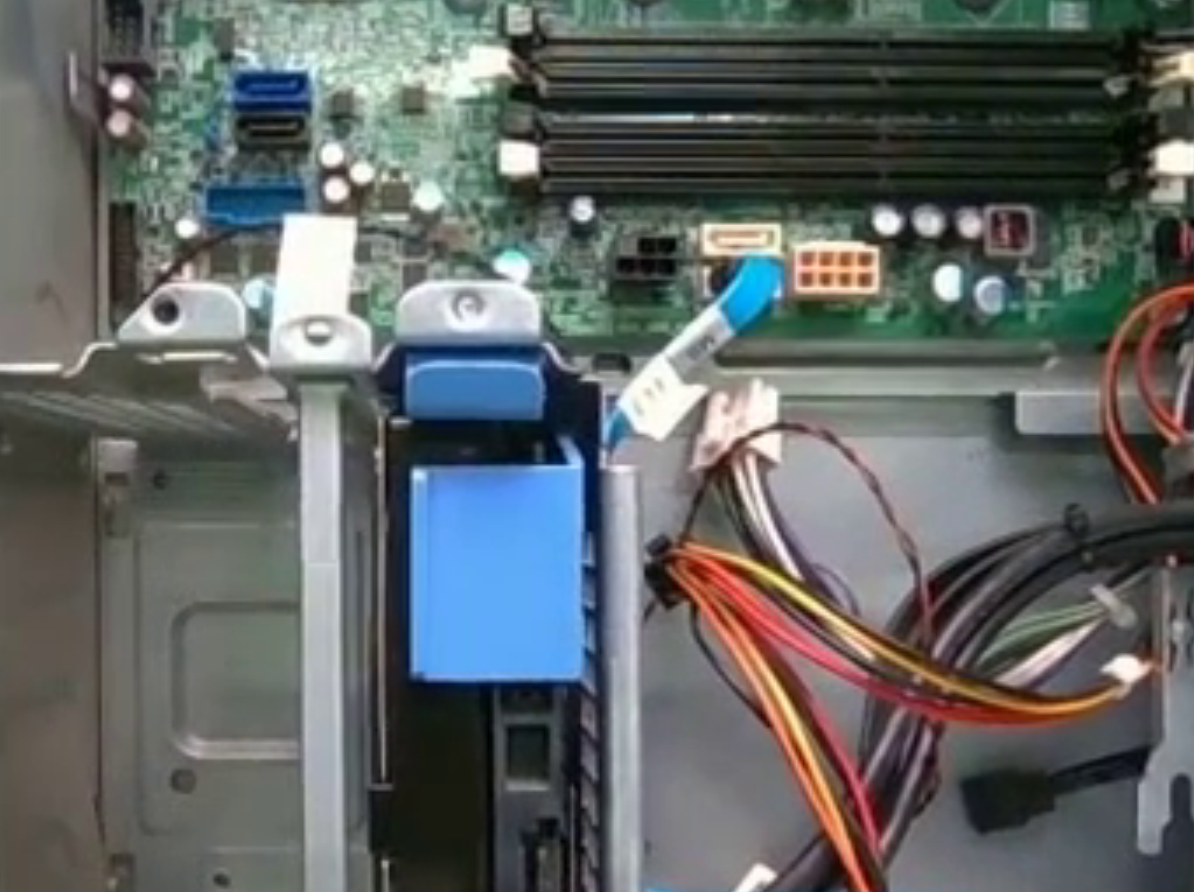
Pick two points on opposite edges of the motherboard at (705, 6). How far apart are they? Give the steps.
Actual size ~ 24.1 cm
Edges: (103, 6), (1192, 6)
Size in the image = 1192 - 103 = 1089 px
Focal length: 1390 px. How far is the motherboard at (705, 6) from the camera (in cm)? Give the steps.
Depth = focal length * actual size / size in the image = 1390 * 24.1 / 1089 = 30.8 cm
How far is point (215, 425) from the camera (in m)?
0.279
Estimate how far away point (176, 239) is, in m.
0.302
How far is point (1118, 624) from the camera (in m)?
0.298
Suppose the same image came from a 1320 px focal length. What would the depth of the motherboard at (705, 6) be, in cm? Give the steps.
Depth = focal length * actual size / size in the image = 1320 * 24.1 / 1089 = 29.2 cm
